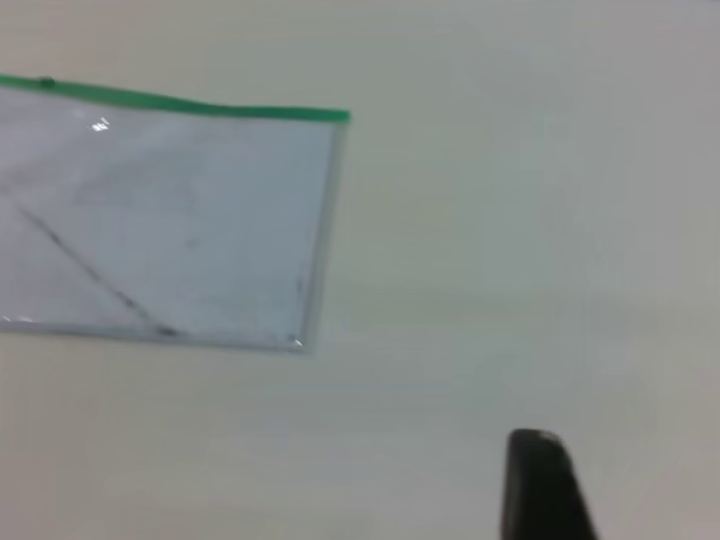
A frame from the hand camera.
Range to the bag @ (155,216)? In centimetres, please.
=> 60.8
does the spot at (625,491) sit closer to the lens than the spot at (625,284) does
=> yes
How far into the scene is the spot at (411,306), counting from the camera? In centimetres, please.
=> 55.8
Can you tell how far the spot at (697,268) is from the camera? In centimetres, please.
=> 57.1
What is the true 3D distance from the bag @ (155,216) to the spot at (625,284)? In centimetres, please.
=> 36.1
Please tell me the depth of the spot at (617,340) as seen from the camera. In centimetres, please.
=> 53.8
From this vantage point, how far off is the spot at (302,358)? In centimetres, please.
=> 53.6
